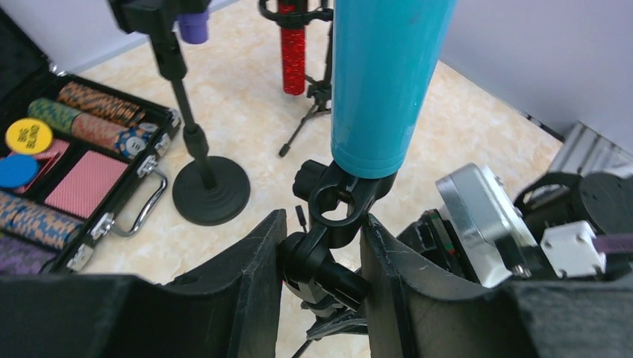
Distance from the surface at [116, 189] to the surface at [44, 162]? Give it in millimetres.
131
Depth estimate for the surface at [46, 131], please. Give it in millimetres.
452
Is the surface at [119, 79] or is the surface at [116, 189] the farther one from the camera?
surface at [119, 79]
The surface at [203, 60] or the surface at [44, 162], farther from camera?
surface at [203, 60]
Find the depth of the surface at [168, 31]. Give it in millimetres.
234
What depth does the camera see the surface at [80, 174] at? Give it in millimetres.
438
